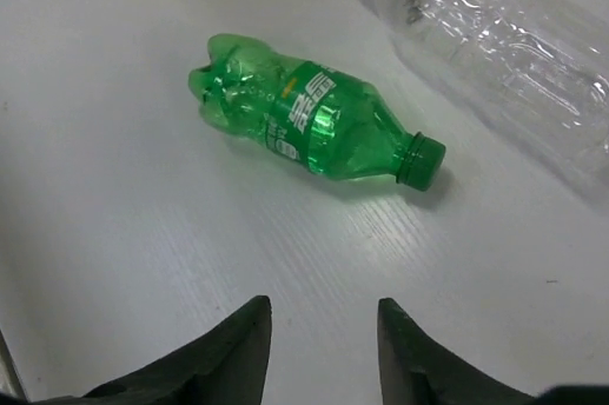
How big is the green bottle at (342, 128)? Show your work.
Real size ≈ 15.6 cm
Endpoints: (200, 69), (437, 168)
Apparent size = √((437 − 200)² + (168 − 69)²) = 257 px
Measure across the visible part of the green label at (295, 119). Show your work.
Real size ≈ 5.6 cm
Endpoints: (281, 155), (317, 64)
Apparent size = √((317 − 281)² + (155 − 64)²) = 98 px
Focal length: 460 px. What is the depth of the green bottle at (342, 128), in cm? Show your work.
Depth = focal length × real size / apparent size = 460 × 15.6 / 257 = 27.9 cm
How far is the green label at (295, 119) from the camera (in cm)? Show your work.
Depth = focal length × real size / apparent size = 460 × 5.6 / 98 = 26.3 cm
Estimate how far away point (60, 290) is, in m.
0.337
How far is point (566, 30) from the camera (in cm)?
28.3
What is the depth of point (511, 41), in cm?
28.9
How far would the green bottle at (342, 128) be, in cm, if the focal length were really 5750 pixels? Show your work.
Depth = focal length × real size / apparent size = 5750 × 15.6 / 257 = 349.0 cm
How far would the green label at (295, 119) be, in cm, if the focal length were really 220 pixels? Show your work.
Depth = focal length × real size / apparent size = 220 × 5.6 / 98 = 12.6 cm
